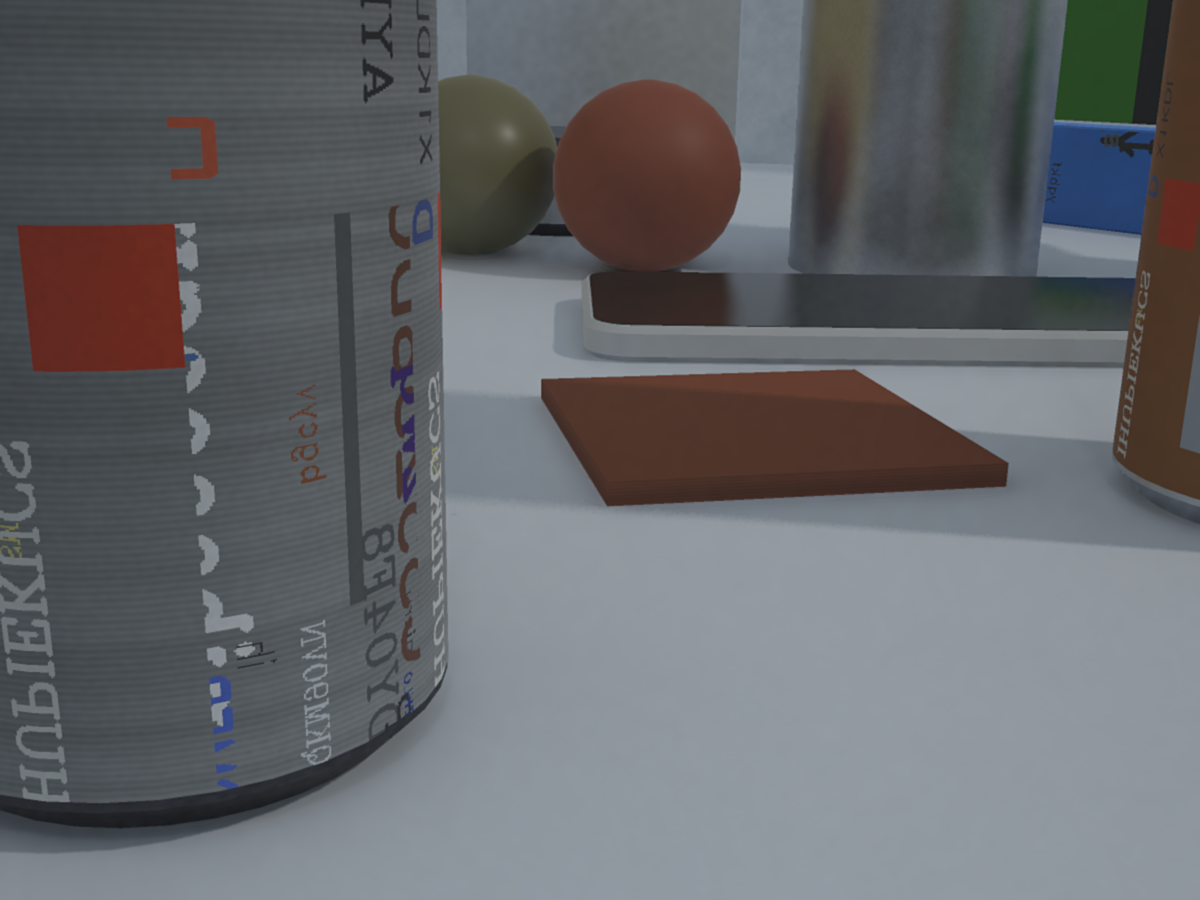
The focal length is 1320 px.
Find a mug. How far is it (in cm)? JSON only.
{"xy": [924, 136], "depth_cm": 37.2}
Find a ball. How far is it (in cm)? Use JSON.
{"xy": [491, 164], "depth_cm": 39.9}
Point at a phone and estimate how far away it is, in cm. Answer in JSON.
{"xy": [856, 319], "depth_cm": 29.4}
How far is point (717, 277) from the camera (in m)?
0.346
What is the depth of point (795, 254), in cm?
41.2
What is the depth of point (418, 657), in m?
0.123
